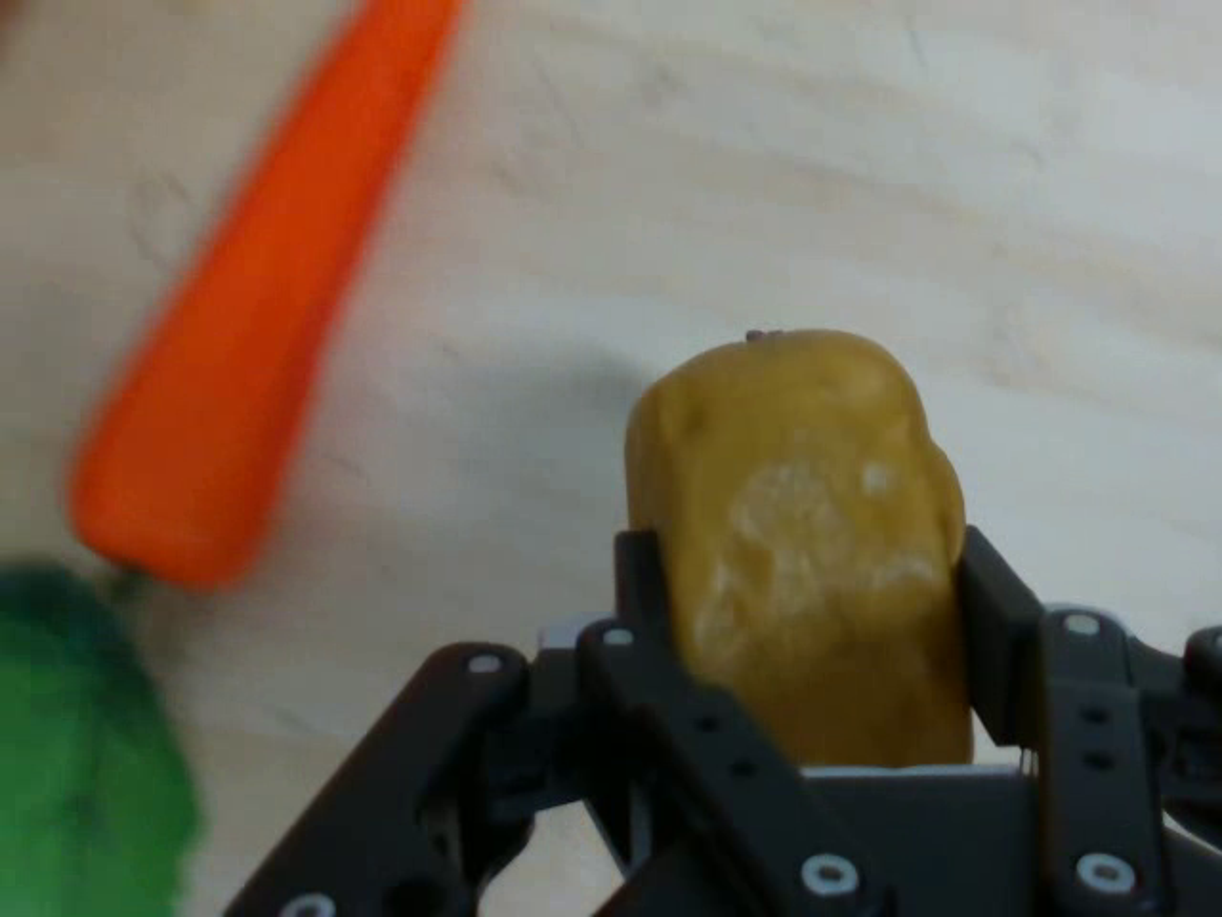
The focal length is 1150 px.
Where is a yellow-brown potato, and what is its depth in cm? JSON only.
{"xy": [802, 526], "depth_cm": 16.8}
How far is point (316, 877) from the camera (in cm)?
10.1
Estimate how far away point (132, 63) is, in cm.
29.4
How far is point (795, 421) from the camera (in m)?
0.174
